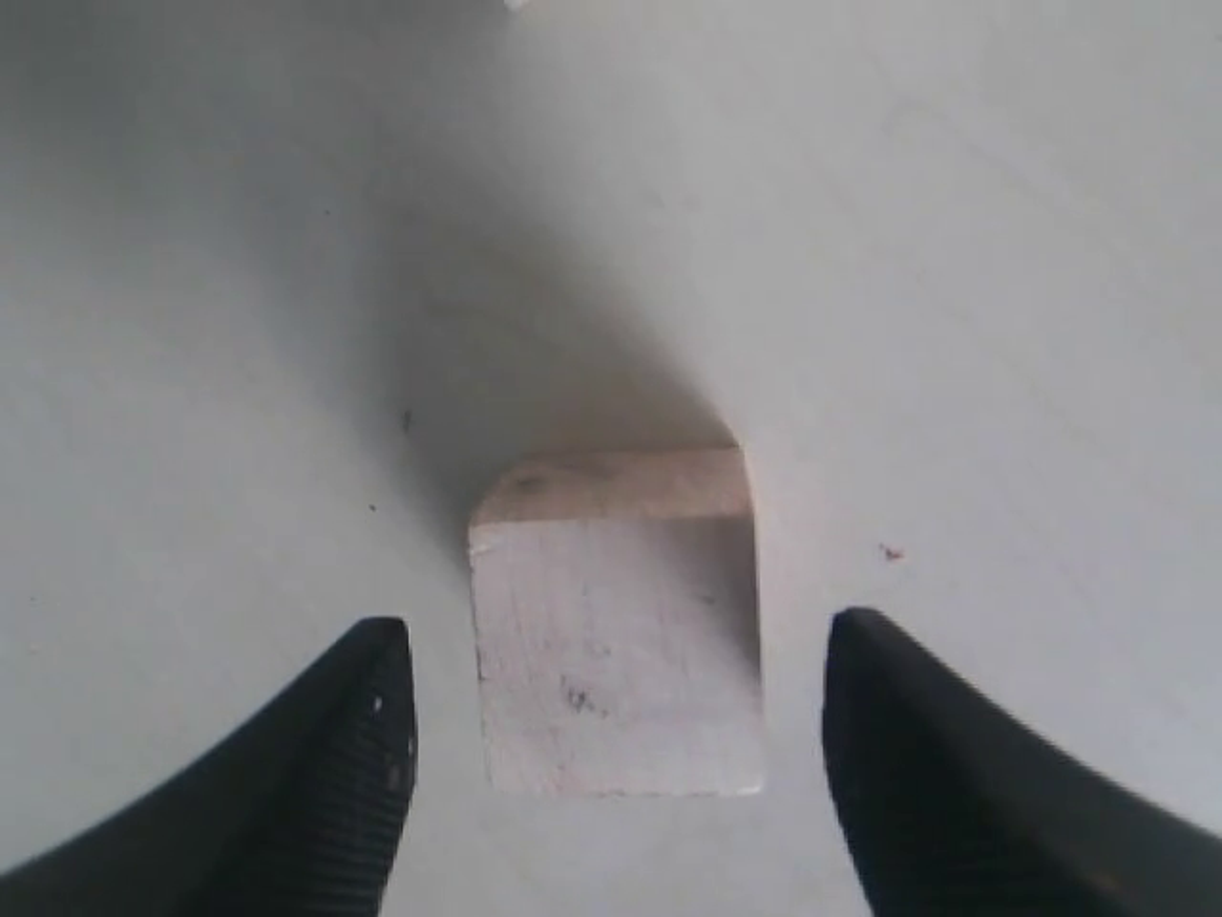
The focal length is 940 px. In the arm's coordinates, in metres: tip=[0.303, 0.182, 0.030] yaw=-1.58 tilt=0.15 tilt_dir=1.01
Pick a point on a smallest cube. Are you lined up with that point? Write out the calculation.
Smallest cube: at (623, 642)
Going straight down, the gripper lands at: (625, 657)
Gap right in the image ≈ 0.000 m
Gap up in the image ≈ 0.002 m
Image right, in the arm's axes = (cos(yaw), sin(yaw)) = (cos(-1.58), sin(-1.58)) = (-0.009, -1.000)
Image up, in the arm's axes = (-sin(yaw), cos(yaw)) = (1.000, -0.009)
Move = gap right · image right + gap up · image up = 0.000 · (-0.009, -1.000) + 0.002 · (1.000, -0.009) = (0.002, 0.000) m
Goal = tip + move = (0.303, 0.182) + (0.002, 0.000) = (0.305, 0.182) m
Distance to move = √(0.002² + 0.000²) = 0.002 m
Lined up (within 0.02 m)? 0.002 < 0.02, so yes
